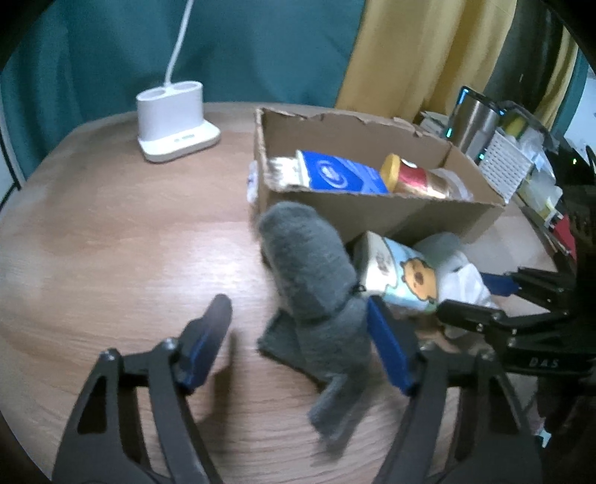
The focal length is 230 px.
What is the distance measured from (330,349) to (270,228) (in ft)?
0.192

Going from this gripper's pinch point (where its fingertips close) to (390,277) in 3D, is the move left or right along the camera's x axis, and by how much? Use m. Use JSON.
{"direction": "right", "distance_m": 0.057}

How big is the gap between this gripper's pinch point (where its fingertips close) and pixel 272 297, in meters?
0.022

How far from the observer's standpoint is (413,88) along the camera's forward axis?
41.2 centimetres

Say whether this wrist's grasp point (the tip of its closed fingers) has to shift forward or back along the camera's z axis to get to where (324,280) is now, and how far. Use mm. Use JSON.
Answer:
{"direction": "back", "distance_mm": 39}

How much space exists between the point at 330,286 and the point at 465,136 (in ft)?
1.442

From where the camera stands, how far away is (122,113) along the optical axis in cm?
32.0

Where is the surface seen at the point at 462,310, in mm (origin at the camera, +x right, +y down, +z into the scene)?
(110, 47, 118)

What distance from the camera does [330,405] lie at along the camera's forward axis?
0.268ft

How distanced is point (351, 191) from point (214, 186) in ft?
0.431

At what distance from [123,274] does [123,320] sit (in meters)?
0.036

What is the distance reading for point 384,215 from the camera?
13.8 cm

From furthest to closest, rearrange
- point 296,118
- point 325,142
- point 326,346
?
point 325,142
point 296,118
point 326,346

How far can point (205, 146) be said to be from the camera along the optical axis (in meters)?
0.247

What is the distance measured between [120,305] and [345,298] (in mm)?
144

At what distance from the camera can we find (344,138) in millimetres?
216

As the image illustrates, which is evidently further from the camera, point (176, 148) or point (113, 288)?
point (176, 148)

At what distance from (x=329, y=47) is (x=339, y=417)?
51.8 cm

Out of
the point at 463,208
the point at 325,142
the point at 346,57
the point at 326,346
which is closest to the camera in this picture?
the point at 326,346

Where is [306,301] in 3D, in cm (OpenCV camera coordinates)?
(0.4, 2.5, 9.2)

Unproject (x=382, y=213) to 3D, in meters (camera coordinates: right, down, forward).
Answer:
(0.054, -0.017, 0.136)

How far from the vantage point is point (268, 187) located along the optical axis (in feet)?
0.366

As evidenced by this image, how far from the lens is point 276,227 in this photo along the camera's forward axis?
93mm

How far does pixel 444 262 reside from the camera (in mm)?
154

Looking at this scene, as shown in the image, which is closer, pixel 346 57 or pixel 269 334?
pixel 269 334

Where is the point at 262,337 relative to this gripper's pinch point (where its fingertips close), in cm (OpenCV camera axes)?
(-2.0, 2.1, -0.7)

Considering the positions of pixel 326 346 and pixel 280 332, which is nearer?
pixel 326 346
